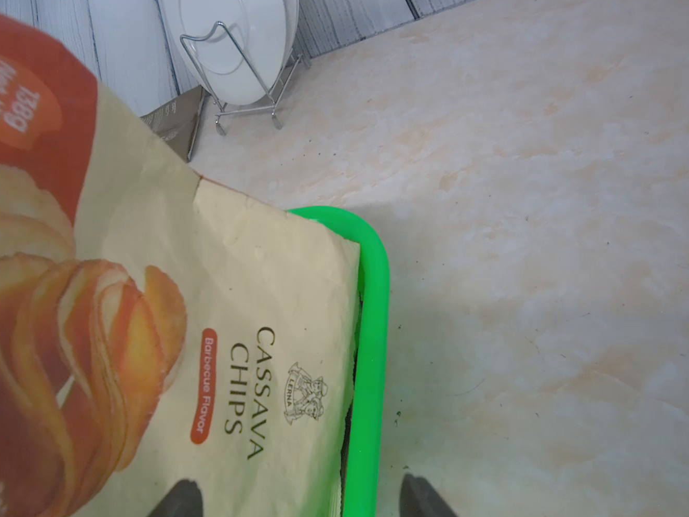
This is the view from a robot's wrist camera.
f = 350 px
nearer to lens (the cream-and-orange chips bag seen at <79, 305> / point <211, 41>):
the cream-and-orange chips bag seen at <79, 305>
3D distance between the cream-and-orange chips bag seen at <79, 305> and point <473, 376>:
254 millimetres
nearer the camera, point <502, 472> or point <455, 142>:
point <502, 472>
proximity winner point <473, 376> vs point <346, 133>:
point <473, 376>
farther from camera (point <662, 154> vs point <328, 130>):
point <328, 130>
